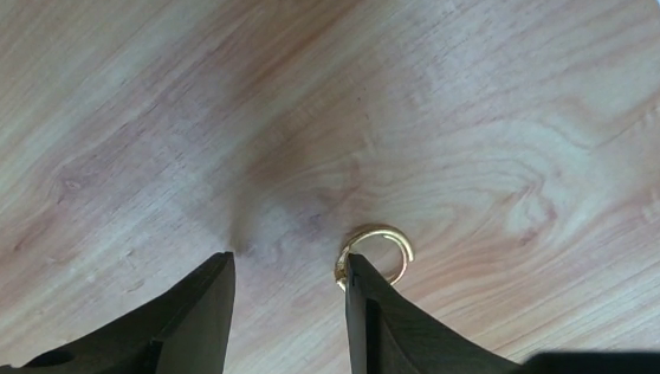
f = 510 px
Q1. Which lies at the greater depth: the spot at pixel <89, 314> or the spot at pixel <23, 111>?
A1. the spot at pixel <89, 314>

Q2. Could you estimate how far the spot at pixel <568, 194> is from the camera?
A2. approx. 14.8 cm

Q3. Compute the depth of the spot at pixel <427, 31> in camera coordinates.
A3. approx. 12.5 cm

